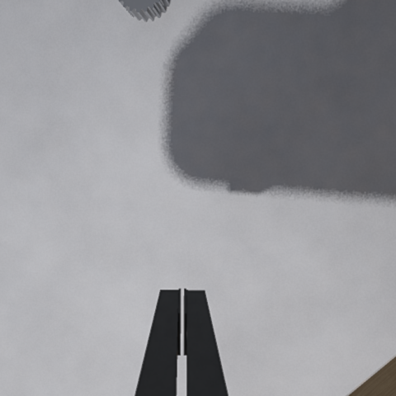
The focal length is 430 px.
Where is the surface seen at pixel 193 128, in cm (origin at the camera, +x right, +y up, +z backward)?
(-0.2, 3.6, -23.0)

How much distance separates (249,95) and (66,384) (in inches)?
7.73

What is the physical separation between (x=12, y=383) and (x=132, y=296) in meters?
0.095

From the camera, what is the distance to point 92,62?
9.15 inches

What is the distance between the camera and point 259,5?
219mm

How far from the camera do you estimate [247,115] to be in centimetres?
22.5

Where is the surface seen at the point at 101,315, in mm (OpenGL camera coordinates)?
(-56, -67, -248)

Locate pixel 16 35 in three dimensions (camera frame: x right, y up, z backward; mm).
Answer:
(-100, 89, -236)

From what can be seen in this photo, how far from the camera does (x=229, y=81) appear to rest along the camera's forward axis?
225 millimetres

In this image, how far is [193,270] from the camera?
0.782 feet

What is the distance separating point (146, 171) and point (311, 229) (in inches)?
3.67

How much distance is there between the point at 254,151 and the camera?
0.227 meters

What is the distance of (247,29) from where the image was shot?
0.221 meters

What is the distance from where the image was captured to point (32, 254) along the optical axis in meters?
0.249

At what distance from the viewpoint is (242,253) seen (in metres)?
0.234

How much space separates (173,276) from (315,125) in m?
0.110
